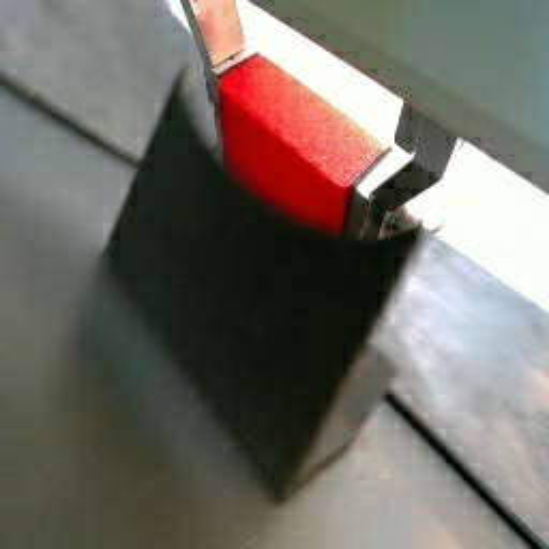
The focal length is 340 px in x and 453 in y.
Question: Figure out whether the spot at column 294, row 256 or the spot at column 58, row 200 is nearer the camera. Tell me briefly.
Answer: The spot at column 294, row 256 is in front.

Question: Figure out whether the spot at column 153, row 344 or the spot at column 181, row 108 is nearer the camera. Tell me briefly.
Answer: The spot at column 153, row 344 is in front.

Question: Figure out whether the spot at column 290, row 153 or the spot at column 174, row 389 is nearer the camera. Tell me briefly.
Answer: The spot at column 174, row 389 is in front.

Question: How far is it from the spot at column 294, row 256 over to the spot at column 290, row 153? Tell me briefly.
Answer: Roughly 5.4 centimeters.

